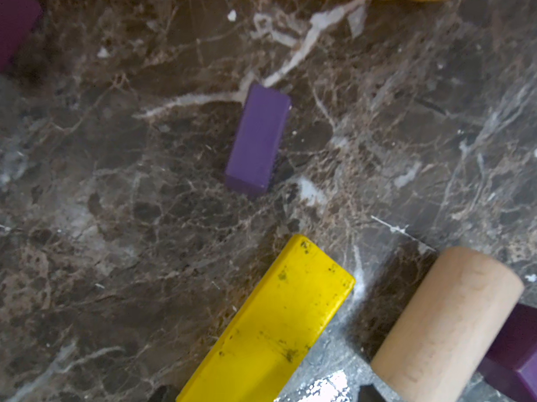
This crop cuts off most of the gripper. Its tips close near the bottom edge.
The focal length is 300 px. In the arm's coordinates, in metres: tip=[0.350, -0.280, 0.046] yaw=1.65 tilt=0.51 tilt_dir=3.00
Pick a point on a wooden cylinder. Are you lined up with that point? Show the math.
Wooden cylinder: pixel (444, 333)
Where the gripper would land: (261, 375)
Gap right in the image ~ 0.067 m
Gap up in the image ~ 0.016 m
Image right, in the arm's axes = (cos(yaw), sin(yaw)) = (cos(1.65), sin(1.65)) = (-0.079, 0.997)
Image up, in the arm's axes = (-sin(yaw), cos(yaw)) = (-0.997, -0.079)
Move = gap right * image right + gap up * image up = 0.067 * (-0.079, 0.997) + 0.016 * (-0.997, -0.079) = (-0.021, 0.066) m
Goal = tip + move = (0.350, -0.280) + (-0.021, 0.066) = (0.329, -0.214) m
Distance to move = sqrt((-0.021)**2 + 0.066**2) = 0.069 m
Lined up (within 0.02 m)? 0.069 >= 0.02, so no
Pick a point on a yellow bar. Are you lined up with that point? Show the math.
Yellow bar: pixel (264, 354)
Where the gripper would land: (261, 375)
Gap right in the image ~ 0.002 m
Gap up in the image ~ 0.008 m
Image right, in the arm's axes = (cos(yaw), sin(yaw)) = (cos(1.65), sin(1.65)) = (-0.079, 0.997)
Image up, in the arm's axes = (-sin(yaw), cos(yaw)) = (-0.997, -0.079)
Move = gap right * image right + gap up * image up = 0.002 * (-0.079, 0.997) + 0.008 * (-0.997, -0.079) = (-0.008, 0.001) m
Goal = tip + move = (0.350, -0.280) + (-0.008, 0.001) = (0.342, -0.279) m
Distance to move = sqrt((-0.008)**2 + 0.001**2) = 0.008 m
Lined up (within 0.02 m)? 0.008 < 0.02, so yes
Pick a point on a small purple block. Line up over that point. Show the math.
Small purple block: pixel (255, 140)
Where the gripper would land: (261, 375)
Gap right in the image ~ -0.003 m
Gap up in the image ~ 0.079 m
Image right, in the arm's axes = (cos(yaw), sin(yaw)) = (cos(1.65), sin(1.65)) = (-0.079, 0.997)
Image up, in the arm's axes = (-sin(yaw), cos(yaw)) = (-0.997, -0.079)
Move = gap right * image right + gap up * image up = -0.003 * (-0.079, 0.997) + 0.079 * (-0.997, -0.079) = (-0.079, -0.009) m
Goal = tip + move = (0.350, -0.280) + (-0.079, -0.009) = (0.271, -0.289) m
Distance to move = sqrt((-0.079)**2 + (-0.009)**2) = 0.080 m
Lined up to begin with (within 0.02 m)? 0.080 >= 0.02, so no
